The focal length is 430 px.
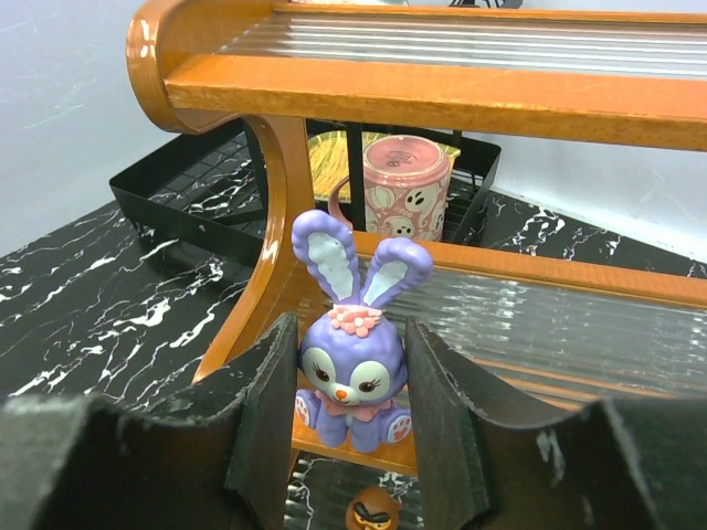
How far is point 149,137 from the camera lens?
63.0 centimetres

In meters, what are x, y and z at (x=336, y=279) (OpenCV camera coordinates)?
(-0.006, 0.003, 0.123)

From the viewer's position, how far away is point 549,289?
0.250 m

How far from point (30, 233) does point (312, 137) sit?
1.317 feet

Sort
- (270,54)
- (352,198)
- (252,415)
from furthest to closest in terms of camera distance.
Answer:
1. (352,198)
2. (270,54)
3. (252,415)

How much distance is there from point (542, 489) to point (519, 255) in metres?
0.235

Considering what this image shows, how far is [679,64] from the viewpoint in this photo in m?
0.134

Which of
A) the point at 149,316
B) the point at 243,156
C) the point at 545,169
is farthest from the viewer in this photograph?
the point at 243,156

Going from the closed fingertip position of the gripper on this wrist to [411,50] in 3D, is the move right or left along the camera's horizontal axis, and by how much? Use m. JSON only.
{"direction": "right", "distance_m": 0.020}

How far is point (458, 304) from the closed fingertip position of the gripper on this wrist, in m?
0.122

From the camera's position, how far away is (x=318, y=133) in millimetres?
659

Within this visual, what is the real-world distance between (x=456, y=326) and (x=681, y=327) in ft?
0.403

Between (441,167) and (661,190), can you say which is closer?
(441,167)

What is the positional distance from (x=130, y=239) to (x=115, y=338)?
0.532ft

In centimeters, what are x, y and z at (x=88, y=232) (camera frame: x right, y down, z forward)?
(-34.8, -4.8, 55.4)

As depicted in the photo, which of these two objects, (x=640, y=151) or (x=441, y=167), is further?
(x=640, y=151)

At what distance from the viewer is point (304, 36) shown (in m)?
0.162

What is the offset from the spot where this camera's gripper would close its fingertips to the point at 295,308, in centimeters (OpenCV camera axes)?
(-3.5, 0.4, 10.8)

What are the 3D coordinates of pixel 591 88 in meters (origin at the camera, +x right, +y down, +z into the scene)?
(0.061, -0.047, 0.111)

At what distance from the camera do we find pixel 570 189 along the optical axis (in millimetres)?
555

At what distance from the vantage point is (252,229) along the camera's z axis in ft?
1.796

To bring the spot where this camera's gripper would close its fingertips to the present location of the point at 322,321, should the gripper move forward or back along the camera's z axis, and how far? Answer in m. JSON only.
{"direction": "back", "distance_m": 0.018}

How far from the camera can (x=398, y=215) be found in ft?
1.250

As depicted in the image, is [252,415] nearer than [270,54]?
Yes

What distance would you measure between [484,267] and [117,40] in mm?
563

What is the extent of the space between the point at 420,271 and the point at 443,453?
5.1cm

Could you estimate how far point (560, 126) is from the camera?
0.109 metres
